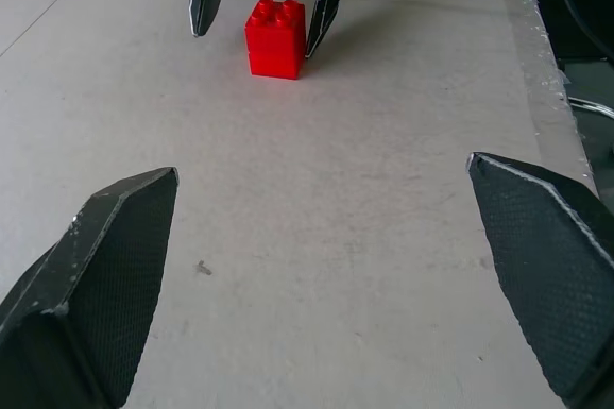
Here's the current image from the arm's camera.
Do you know how wide the red cube is?
(a) 3.7 cm (b) 0.9 cm (c) 1.9 cm
Answer:
a
